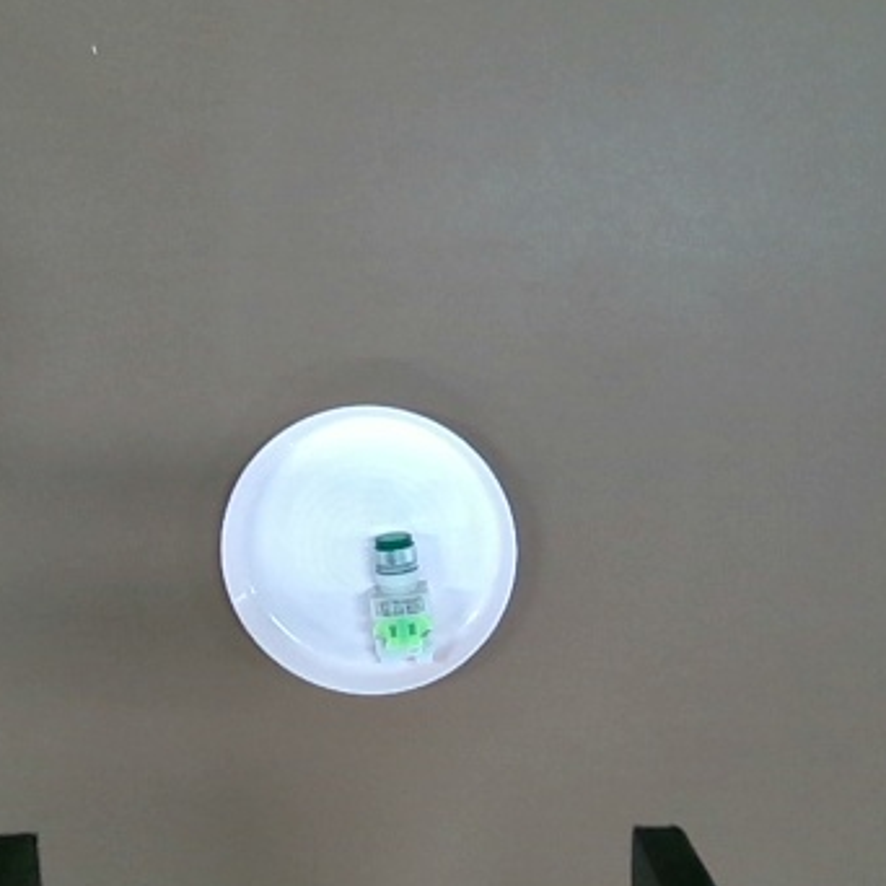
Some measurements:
From the image, the width of the plate located at (358, 472) is estimated at 0.184 metres.
The plate located at (358, 472) has a depth from the camera of 0.628 metres.
